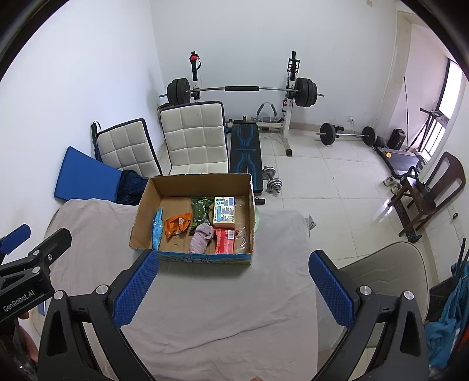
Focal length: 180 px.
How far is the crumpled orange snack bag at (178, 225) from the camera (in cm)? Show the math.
Real span ~ 6.2 cm
Edge pixels: (174, 215), (182, 233)
Span in the image = sqrt((182 - 174)**2 + (233 - 215)**2) = 20 px
Distance = focal length * real span / span in the image = 180 * 6.2 / 20 = 55.8 cm
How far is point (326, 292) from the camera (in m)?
0.082
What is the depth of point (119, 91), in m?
1.047
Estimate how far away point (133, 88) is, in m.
1.226
